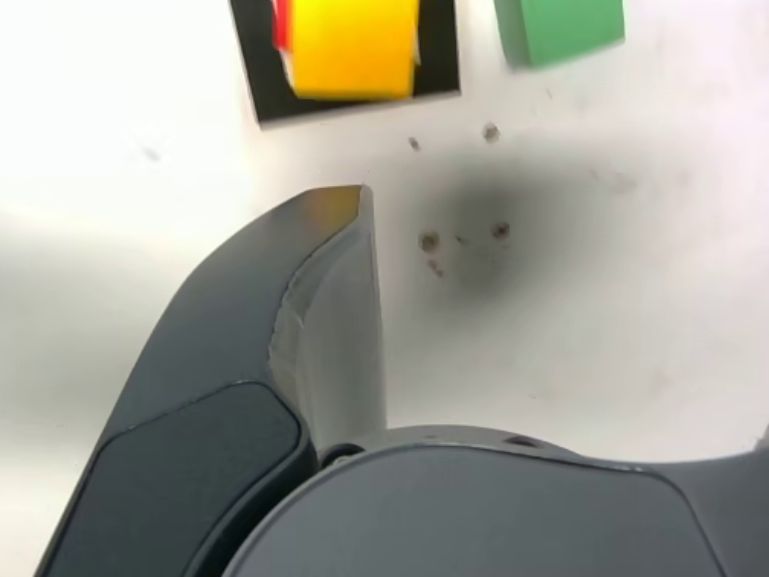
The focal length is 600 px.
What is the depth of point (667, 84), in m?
0.293
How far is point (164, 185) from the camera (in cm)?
29.1
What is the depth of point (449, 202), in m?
0.312
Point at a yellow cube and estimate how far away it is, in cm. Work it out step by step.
Position in the image: (354, 5)
Endpoints: (293, 26), (415, 26)
Size in pixels = 415 - 293 = 122 px
True size ~ 3.9 cm
Depth = focal length * true size / size in pixels = 600 * 3.9 / 122 = 19.2 cm
